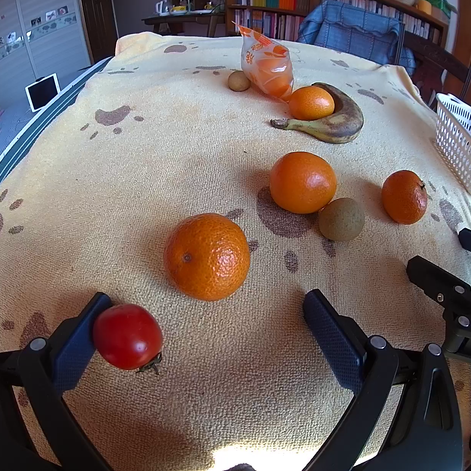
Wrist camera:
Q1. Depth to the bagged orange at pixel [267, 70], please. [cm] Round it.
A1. 18 cm

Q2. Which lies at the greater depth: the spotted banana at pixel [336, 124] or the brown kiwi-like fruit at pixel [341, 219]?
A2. the spotted banana

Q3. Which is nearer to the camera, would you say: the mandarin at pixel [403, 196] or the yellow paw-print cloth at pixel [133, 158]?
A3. the mandarin

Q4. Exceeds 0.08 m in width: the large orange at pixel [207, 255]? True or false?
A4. false

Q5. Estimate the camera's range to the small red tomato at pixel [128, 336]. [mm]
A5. 79 mm

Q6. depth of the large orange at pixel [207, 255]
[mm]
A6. 93 mm

